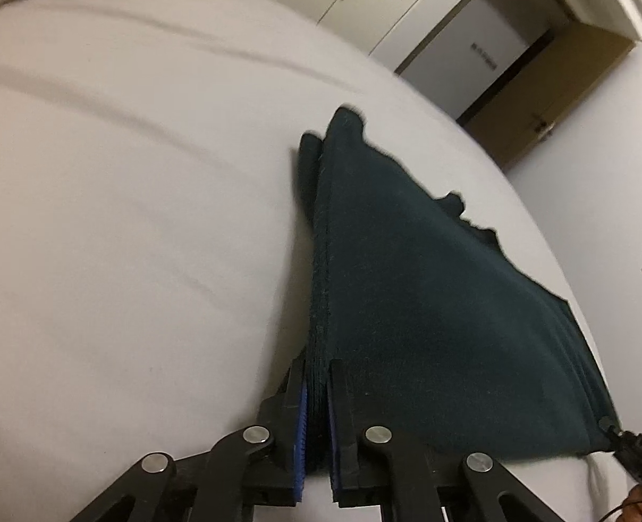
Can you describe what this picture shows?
A black gripper pinches the edge of a piece of dark green cloth on a pale surface, with another black gripper at the right edge and a wooden door in the background.
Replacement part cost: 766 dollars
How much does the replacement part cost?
The replacement part costs 766 dollars.
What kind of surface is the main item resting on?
A smooth, off-white surface
I'd like the distance from the camera to the wooden door @ (554, 97). Tell me briefly.
The wooden door @ (554, 97) sits 68.6 inches from the camera.
So how far away from us is the point at (169, 506) in this picture? Use a full sentence.
From the lens, the point at (169, 506) is about 2.1 inches away.
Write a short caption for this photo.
Gripper holding dark green fabric
